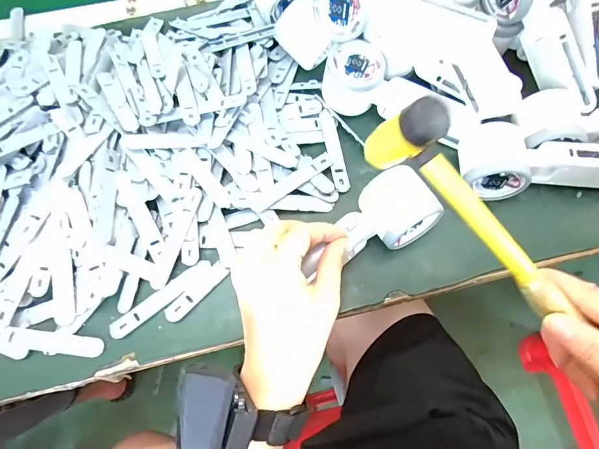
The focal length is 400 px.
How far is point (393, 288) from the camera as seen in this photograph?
0.364 meters

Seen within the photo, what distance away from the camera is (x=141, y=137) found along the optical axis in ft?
1.269

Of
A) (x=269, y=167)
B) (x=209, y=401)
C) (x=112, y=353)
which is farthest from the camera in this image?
(x=269, y=167)

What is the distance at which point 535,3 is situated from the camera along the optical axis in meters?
0.386

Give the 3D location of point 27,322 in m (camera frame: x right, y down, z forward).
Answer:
(-0.229, 0.083, 0.353)

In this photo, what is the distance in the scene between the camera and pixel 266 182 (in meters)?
0.386

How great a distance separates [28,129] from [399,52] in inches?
14.61

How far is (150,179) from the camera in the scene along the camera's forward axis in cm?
37.9

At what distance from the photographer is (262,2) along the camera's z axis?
46.3 cm

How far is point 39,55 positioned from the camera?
444 millimetres

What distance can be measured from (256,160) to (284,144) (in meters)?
0.031

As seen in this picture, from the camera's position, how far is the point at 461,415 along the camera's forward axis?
410 millimetres

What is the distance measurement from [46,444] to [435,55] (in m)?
1.236

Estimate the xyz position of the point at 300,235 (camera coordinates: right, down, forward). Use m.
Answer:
(0.001, 0.008, 0.296)

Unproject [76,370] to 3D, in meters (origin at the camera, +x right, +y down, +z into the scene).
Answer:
(-0.183, 0.121, 0.342)

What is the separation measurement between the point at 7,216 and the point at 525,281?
431 mm

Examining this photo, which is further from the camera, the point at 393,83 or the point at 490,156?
the point at 393,83

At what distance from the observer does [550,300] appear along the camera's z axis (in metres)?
0.230

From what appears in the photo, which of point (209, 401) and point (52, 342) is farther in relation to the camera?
point (52, 342)

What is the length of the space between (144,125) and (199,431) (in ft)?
0.914

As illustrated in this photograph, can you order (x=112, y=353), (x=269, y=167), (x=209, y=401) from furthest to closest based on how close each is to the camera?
(x=269, y=167) > (x=112, y=353) > (x=209, y=401)

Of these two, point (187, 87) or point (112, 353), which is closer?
point (112, 353)

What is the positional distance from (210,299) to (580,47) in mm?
434
